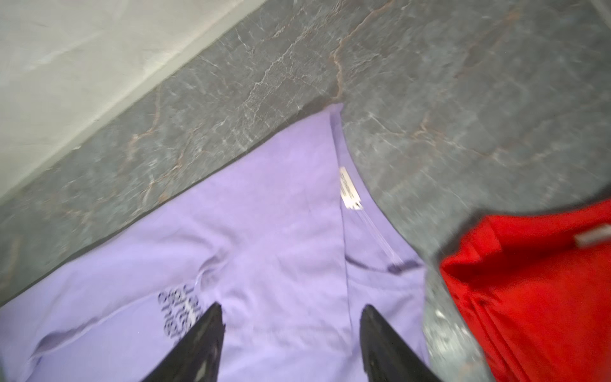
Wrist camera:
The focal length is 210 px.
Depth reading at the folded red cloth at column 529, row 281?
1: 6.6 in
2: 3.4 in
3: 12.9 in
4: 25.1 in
1: 6.6 in
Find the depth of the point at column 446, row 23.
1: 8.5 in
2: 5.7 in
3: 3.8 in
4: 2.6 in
1: 8.5 in
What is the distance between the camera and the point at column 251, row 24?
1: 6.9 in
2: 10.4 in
2: 10.4 in
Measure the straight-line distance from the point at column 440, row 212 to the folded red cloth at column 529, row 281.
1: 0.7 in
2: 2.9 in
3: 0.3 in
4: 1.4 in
2: 2.9 in
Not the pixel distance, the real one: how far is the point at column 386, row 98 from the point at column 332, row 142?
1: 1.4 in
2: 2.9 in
2: 2.9 in
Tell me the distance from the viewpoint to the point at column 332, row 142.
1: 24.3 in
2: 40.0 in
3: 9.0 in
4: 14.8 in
3: 9.0 in
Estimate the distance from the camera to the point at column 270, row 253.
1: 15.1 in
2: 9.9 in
2: 9.9 in
